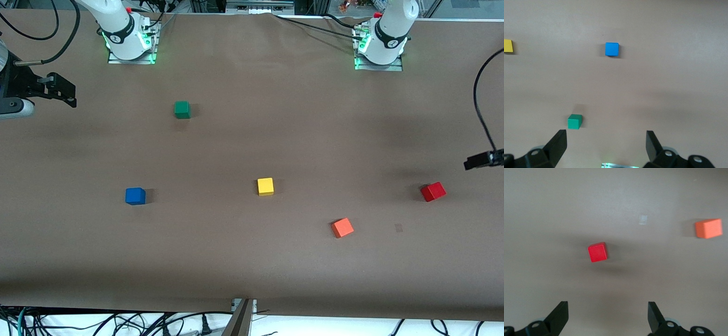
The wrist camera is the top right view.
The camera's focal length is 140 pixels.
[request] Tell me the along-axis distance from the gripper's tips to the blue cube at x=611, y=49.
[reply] Around 37.8cm to go.
